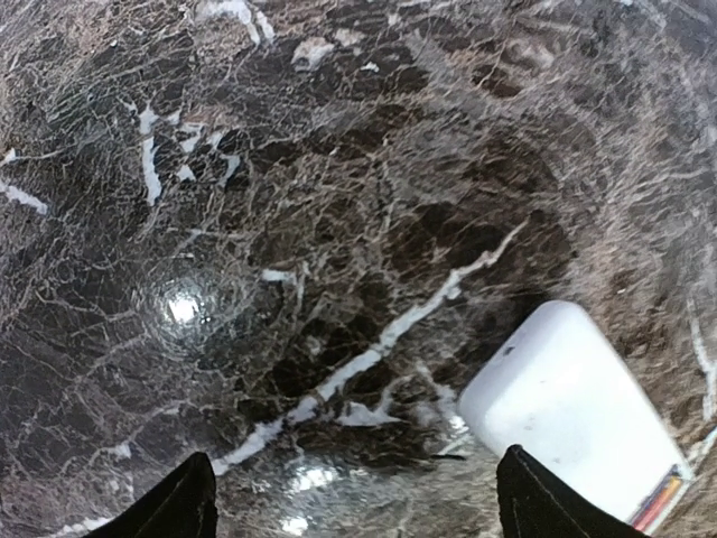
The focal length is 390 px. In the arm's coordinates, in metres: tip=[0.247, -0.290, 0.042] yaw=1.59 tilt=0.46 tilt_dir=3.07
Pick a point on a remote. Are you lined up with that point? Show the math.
Remote: at (573, 408)
Where the gripper would land: (353, 433)
Gap right in the picture ≈ 0.071 m
Gap up in the picture ≈ 0.008 m
Picture right, in the arm's axes = (cos(yaw), sin(yaw)) = (cos(1.59), sin(1.59)) = (-0.019, 1.000)
Picture up, in the arm's axes = (-sin(yaw), cos(yaw)) = (-1.000, -0.019)
Move = gap right × picture right + gap up × picture up = 0.071 × (-0.019, 1.000) + 0.008 × (-1.000, -0.019) = (-0.009, 0.071) m
New position = tip + move = (0.247, -0.290) + (-0.009, 0.071) = (0.238, -0.219) m
Length of the move = √((-0.009)² + 0.071²) = 0.072 m
Lined up (within 0.02 m)? 0.072 ≥ 0.02, so no
